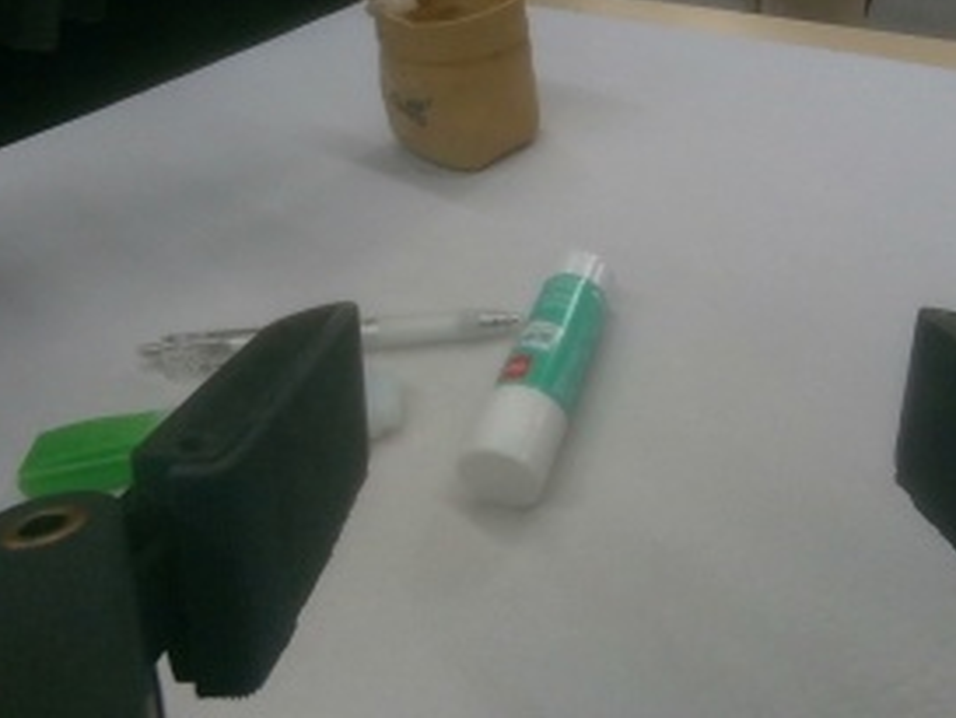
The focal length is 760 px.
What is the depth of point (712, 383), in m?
0.252
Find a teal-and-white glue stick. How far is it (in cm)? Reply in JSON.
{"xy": [530, 408], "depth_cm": 21.9}
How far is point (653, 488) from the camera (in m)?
0.222
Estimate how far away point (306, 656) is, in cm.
19.1
